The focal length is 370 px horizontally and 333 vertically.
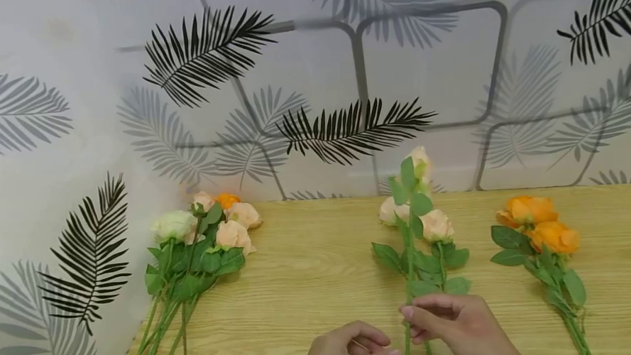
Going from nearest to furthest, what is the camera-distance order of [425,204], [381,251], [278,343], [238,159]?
[425,204] < [278,343] < [381,251] < [238,159]

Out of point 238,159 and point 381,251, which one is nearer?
point 381,251

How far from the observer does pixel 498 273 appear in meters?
0.570

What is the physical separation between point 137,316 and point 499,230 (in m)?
0.650

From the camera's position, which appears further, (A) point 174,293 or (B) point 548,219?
(A) point 174,293

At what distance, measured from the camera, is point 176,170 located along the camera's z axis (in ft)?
2.500

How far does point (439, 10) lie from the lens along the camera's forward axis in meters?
0.472

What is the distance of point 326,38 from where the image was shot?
1.704ft

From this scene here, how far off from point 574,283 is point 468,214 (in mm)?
221

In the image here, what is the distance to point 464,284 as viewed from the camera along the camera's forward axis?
1.786 ft

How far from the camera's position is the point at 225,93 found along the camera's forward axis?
24.16 inches

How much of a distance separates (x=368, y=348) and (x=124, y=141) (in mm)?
537

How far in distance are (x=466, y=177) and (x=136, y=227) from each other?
0.609 m

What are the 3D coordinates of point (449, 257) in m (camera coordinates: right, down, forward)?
(0.227, 0.150, 0.599)

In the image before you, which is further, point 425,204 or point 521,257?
point 521,257

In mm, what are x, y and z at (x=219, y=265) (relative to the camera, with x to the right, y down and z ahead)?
(-173, 177, 665)

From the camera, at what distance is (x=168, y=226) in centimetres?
69.2

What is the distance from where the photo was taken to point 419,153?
0.515 metres

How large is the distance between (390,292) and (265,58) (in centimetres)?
44.8

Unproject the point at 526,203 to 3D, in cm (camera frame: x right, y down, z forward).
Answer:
(36.8, 5.0, 61.4)

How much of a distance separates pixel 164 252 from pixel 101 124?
24.3 cm

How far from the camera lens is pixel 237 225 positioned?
69.9 cm

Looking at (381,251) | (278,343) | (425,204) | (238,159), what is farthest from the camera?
(238,159)
